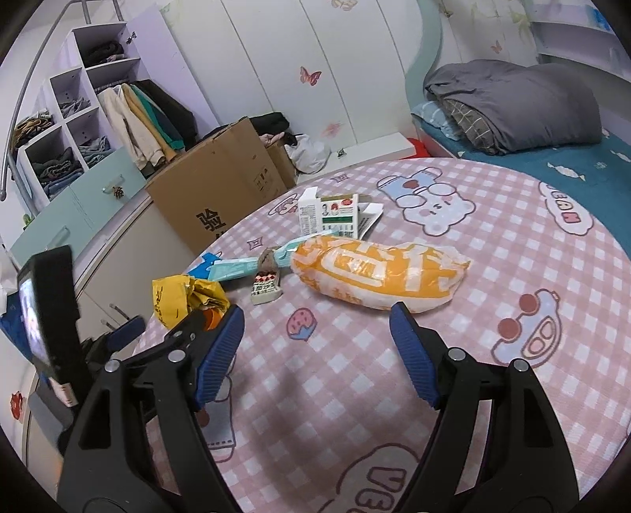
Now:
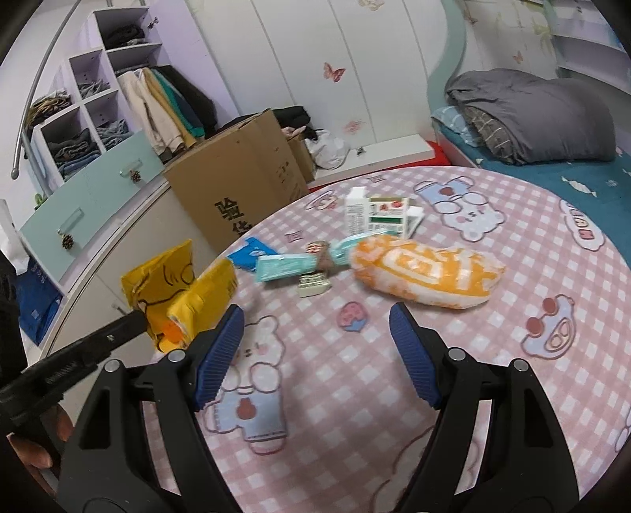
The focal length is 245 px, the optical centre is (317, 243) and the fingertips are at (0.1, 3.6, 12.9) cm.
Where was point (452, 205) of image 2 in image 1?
[416, 198]
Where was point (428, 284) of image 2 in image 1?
[371, 287]
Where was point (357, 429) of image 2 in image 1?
[300, 442]
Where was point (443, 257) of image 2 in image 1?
[389, 256]
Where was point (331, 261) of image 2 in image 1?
[275, 265]
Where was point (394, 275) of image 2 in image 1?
[334, 278]
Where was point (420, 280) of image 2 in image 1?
[362, 283]
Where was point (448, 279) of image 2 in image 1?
[394, 280]
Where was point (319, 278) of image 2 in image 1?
[271, 284]
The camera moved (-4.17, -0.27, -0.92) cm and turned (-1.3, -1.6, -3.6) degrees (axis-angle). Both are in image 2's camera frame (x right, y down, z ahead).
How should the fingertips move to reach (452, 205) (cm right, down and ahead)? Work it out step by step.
Same point in image 1: (416, 198)
Lens distortion: too large to triangulate
Depth by eye ≈ 25.4 cm
Right of the camera ≈ 16.0 cm
Down from the camera ≈ -4.4 cm
Offset = (right, down, depth) - fingertips = (16.0, -4.4, 25.4) - (0.1, 3.6, 12.9) = (15.9, -8.0, 12.5) cm
Is that point where the fingertips would close? no
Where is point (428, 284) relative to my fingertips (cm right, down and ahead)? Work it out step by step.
Same point in image 1: (371, 287)
Lens distortion: too large to triangulate
Depth by eye ≈ 15.6 cm
Right of the camera ≈ 7.8 cm
Down from the camera ≈ 2.9 cm
Offset = (right, down, depth) - fingertips = (7.8, 2.9, 15.6) - (0.1, 3.6, 12.9) = (7.7, -0.7, 2.7) cm
Is that point where the fingertips would close? no
